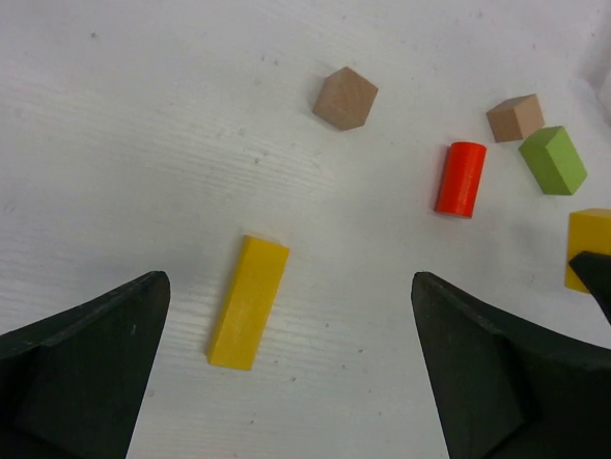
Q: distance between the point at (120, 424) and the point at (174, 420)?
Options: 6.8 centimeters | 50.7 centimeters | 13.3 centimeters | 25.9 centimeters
13.3 centimeters
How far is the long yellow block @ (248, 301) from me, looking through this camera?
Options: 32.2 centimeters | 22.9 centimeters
22.9 centimeters
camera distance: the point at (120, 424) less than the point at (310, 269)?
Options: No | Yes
Yes
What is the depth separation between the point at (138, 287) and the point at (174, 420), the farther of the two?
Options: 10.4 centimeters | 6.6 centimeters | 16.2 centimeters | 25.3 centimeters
10.4 centimeters
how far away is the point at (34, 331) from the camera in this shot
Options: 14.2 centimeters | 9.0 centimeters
9.0 centimeters
